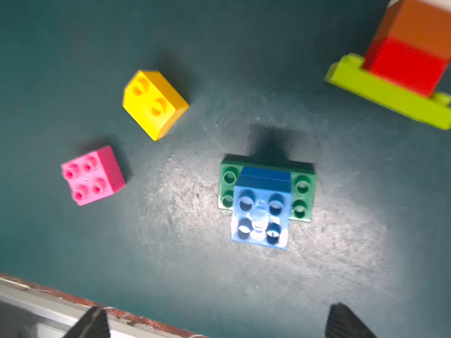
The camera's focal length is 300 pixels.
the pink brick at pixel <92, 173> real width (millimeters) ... 38
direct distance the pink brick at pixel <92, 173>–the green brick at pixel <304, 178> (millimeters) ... 150
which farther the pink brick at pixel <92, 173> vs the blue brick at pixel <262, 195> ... pink brick
